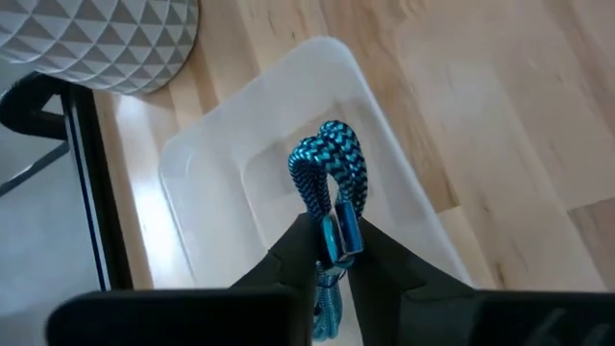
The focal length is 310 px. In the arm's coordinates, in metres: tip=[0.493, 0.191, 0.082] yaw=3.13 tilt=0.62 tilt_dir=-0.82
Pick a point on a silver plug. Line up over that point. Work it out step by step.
Silver plug: at (342, 231)
Spot straight below the gripper: (390, 218)
Offset right in the picture ≈ 0.010 m (as if seen from straight overhead; perspective puts the point's pixel left of the landing spot)
Offset up in the picture ≈ 0.002 m
Picture right, in the arm's axes = (cos(yaw), sin(yaw)) = (cos(3.13), sin(3.13)) = (-1.000, 0.012)
Picture up, in the arm's axes = (-sin(yaw), cos(yaw)) = (-0.012, -1.000)
Move = offset right × picture right + offset up × picture up = 0.010 × (-1.000, 0.012) + 0.002 × (-0.012, -1.000) = (-0.010, -0.002) m
New position = tip + move = (0.493, 0.191) + (-0.010, -0.002) = (0.483, 0.189) m
Length of the move = √((-0.010)² + (-0.002)²) = 0.010 m
Already lined up (within 0.02 m)? 0.010 < 0.02, so yes
